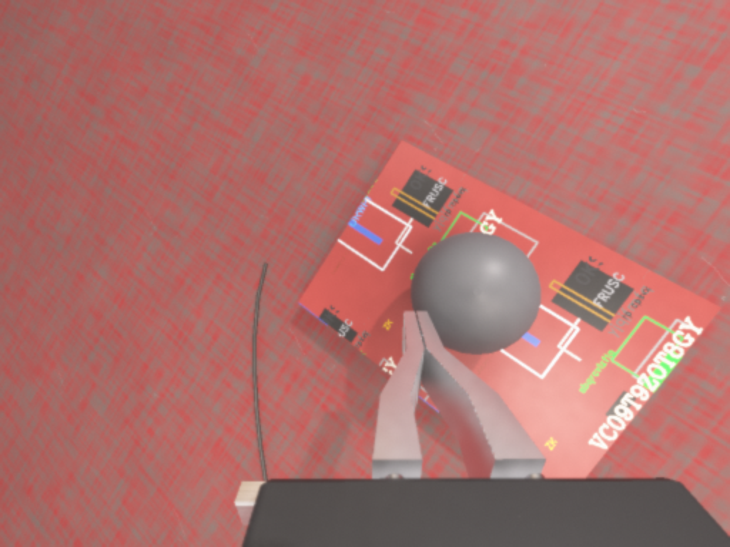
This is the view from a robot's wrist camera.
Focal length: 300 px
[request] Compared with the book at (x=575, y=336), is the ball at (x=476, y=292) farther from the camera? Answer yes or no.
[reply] no
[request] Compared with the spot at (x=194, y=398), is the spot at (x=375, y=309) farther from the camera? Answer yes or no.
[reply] no
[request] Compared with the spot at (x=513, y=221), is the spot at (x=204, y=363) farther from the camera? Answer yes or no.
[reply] yes
